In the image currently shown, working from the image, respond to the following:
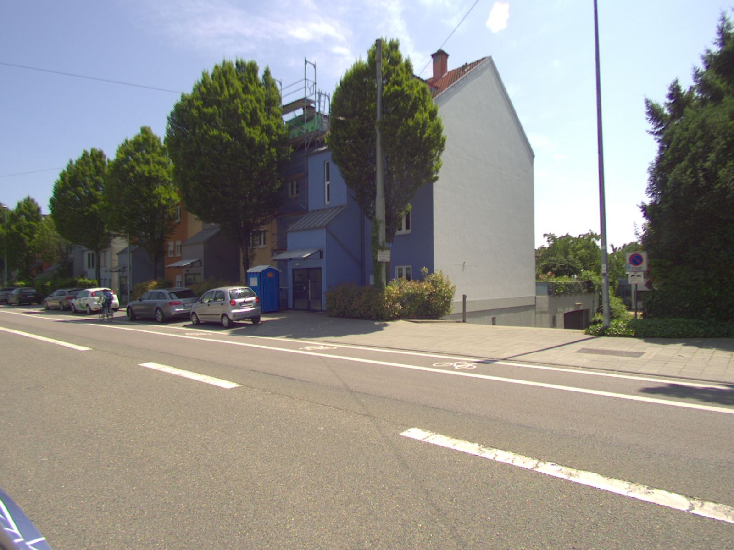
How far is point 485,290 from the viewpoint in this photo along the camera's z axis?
23.9m

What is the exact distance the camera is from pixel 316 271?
21.7 metres

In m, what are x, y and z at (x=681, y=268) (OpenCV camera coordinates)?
(8.90, -0.17, 13.03)

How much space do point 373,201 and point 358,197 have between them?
2.87ft

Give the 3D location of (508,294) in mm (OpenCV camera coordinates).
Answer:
(7974, 1068, 25956)

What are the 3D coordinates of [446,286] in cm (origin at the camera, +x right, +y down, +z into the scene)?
(345, 48, 2005)

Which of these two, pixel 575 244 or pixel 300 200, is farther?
pixel 575 244

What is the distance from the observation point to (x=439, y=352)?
10.8 m

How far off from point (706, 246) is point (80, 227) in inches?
1628

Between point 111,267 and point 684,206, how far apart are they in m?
44.9

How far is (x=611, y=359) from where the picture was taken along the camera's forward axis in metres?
9.24

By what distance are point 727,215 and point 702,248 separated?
1.06 metres

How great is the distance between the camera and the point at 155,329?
1783 cm

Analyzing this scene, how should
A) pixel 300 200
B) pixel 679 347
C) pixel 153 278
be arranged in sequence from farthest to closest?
pixel 153 278 → pixel 300 200 → pixel 679 347

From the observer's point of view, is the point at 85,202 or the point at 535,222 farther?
the point at 85,202

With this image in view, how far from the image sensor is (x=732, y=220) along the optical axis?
1298cm

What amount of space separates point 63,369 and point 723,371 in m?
11.3

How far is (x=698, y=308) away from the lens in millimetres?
12740

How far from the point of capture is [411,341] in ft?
42.1

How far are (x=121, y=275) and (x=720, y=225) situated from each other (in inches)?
1528

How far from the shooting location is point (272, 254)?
1047 inches

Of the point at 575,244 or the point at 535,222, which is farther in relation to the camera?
the point at 575,244

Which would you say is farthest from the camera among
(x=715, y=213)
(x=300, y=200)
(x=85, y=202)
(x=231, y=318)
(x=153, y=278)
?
(x=85, y=202)
